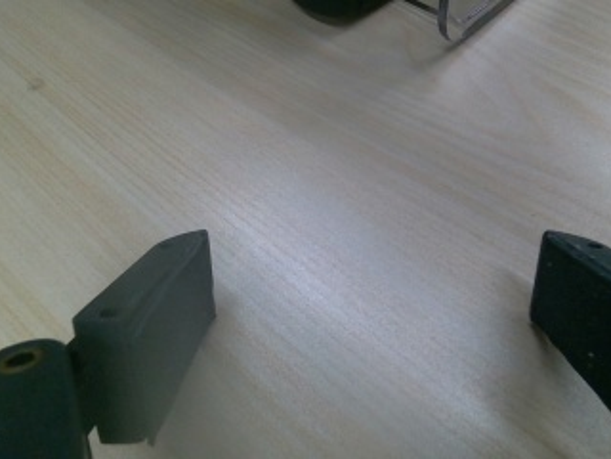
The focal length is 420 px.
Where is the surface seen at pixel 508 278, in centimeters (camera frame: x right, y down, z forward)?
(5.2, 1.3, 10.3)

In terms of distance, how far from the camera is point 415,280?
0.344ft

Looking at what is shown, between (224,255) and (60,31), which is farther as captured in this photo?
(60,31)

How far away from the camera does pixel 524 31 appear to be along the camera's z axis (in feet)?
0.485

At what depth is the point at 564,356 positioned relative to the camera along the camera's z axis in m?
0.092

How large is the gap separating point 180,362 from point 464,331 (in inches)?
2.54

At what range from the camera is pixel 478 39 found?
14.8cm

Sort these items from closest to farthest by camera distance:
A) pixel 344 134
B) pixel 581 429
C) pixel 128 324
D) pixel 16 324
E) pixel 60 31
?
pixel 128 324
pixel 581 429
pixel 16 324
pixel 344 134
pixel 60 31

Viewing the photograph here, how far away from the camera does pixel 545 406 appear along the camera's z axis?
0.088 metres

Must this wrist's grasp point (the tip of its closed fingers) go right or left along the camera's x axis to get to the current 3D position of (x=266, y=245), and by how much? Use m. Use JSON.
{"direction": "left", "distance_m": 0.027}

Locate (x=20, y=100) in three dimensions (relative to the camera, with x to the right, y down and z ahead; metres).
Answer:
(-0.096, -0.044, 0.147)

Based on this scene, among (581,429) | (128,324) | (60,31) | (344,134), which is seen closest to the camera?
(128,324)

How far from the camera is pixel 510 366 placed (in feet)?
0.305

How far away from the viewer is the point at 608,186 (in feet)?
0.373

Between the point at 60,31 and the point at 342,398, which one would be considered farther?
the point at 60,31

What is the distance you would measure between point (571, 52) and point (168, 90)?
5.62 inches

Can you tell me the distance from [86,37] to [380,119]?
0.380ft

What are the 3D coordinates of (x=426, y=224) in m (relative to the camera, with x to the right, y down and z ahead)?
(0.033, -0.001, 0.112)

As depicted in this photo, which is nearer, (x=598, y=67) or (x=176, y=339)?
(x=176, y=339)

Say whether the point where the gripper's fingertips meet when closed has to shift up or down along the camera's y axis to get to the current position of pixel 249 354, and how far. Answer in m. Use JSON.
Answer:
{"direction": "down", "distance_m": 0.023}

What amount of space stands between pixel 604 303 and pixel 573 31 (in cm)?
12.6

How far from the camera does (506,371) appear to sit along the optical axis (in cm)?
9.2

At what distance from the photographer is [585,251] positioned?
0.074m

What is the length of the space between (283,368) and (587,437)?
0.223 ft

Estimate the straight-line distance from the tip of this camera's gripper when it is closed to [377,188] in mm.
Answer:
20

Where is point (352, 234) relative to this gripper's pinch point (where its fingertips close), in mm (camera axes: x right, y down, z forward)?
(-4, -5, 1)

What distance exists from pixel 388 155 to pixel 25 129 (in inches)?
4.60
